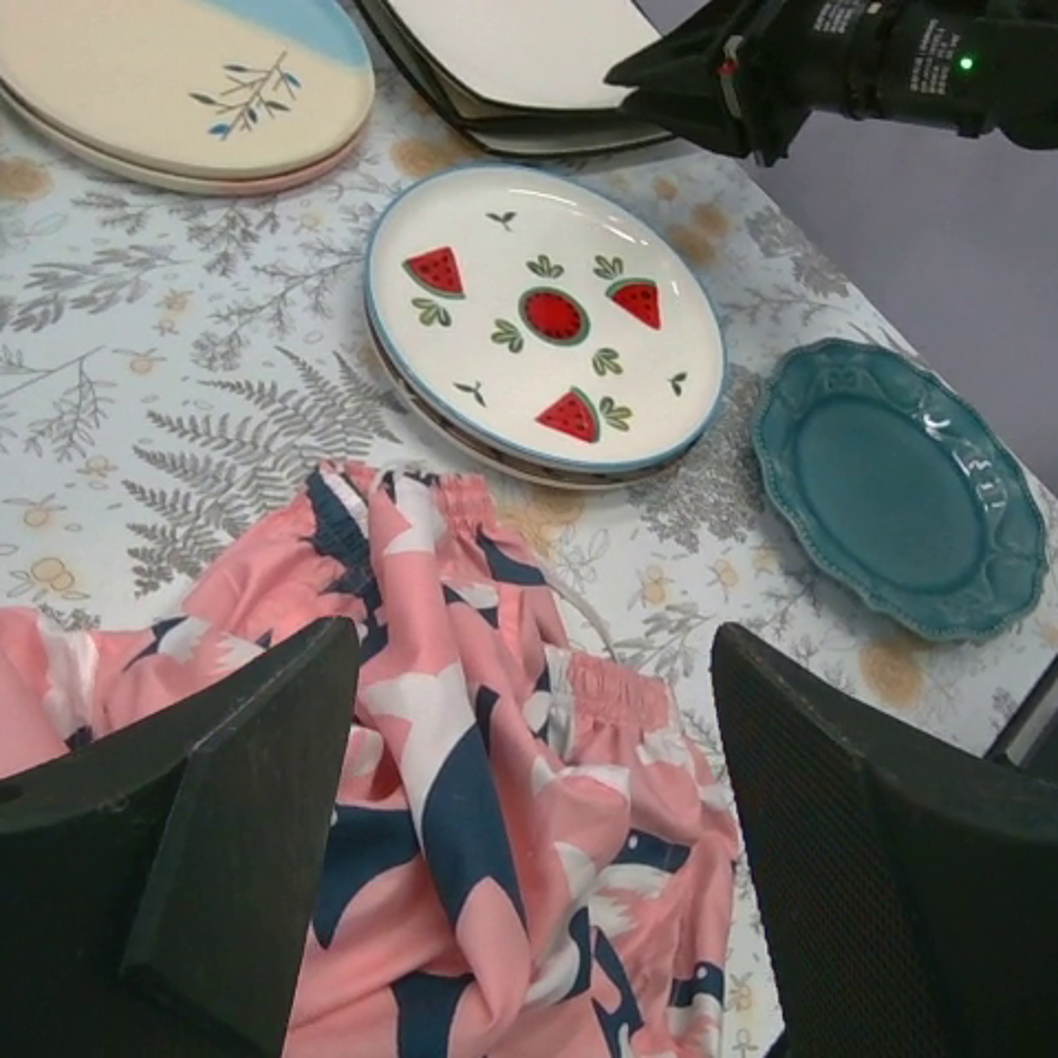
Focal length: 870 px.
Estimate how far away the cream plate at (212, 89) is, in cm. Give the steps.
Actual size ≈ 19.3 cm
Edge pixels: (9, 90), (373, 90)
Size in the image = 373 - 9 = 364 px
Depth = focal length · actual size / size in the image = 870 · 19.3 / 364 = 46.1 cm
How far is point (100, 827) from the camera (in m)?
0.065
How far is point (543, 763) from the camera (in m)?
0.270
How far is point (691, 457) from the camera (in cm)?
48.8
